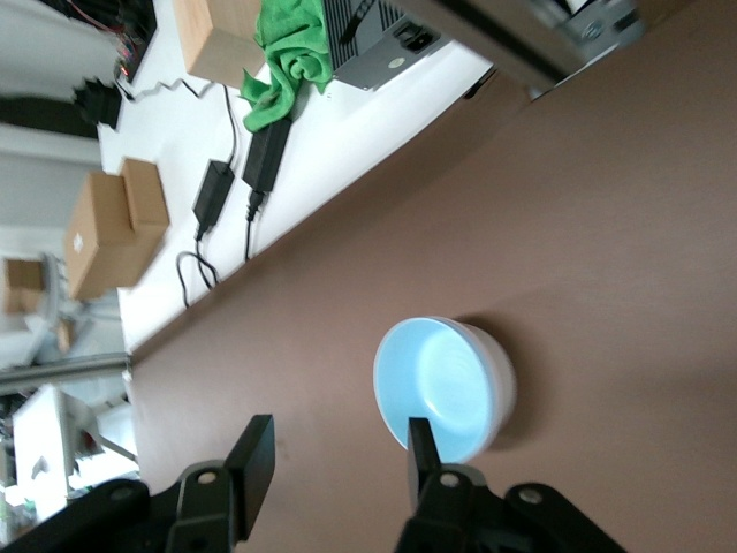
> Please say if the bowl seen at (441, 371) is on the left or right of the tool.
right
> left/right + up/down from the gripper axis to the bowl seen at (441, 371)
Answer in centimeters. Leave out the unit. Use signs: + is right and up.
7.8, -5.5
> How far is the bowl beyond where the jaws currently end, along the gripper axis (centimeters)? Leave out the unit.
24.3
